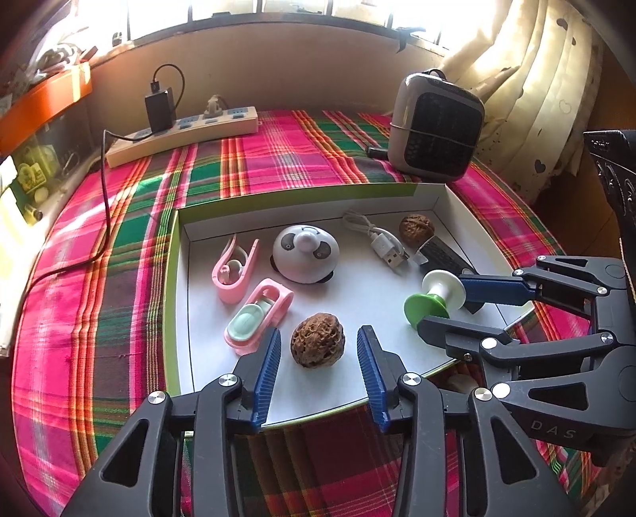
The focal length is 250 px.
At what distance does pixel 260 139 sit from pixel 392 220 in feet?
0.728

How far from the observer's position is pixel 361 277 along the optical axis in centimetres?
17.4

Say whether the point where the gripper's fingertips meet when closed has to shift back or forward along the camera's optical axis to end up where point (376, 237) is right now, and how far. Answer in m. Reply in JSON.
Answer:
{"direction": "forward", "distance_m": 0.054}

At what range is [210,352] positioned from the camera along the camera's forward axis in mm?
129

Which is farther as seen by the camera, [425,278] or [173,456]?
[425,278]

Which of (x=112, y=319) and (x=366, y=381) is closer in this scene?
(x=366, y=381)

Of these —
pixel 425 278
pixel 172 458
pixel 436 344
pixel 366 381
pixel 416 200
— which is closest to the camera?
pixel 172 458

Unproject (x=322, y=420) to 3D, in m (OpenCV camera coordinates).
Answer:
(0.002, 0.082, 0.116)

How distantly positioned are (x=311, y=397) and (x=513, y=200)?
1.409ft

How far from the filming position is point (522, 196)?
636 millimetres

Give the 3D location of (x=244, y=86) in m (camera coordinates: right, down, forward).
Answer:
(-0.148, -0.367, 0.374)

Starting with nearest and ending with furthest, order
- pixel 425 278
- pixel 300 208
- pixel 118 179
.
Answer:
pixel 425 278, pixel 300 208, pixel 118 179

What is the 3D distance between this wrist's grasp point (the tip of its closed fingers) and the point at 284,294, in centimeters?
2.9

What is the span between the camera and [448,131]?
222 mm

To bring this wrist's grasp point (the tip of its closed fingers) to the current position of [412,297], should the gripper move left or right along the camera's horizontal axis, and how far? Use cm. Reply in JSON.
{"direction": "right", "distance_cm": 5.7}

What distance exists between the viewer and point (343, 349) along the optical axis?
0.128m

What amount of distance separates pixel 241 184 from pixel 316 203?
93mm

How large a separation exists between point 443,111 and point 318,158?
16.3cm

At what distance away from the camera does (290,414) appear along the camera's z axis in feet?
0.377

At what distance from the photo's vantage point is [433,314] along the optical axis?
0.439ft

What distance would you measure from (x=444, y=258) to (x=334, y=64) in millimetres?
468

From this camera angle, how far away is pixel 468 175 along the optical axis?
32.7cm

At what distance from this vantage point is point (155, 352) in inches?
4.91

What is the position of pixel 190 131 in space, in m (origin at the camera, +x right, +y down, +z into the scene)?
(-0.183, -0.200, 0.276)

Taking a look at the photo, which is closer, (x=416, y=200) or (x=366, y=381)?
(x=366, y=381)

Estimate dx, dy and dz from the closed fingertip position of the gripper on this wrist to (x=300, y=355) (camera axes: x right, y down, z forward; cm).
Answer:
(-0.8, 0.8, -1.3)

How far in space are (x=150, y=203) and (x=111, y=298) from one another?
11.3 centimetres
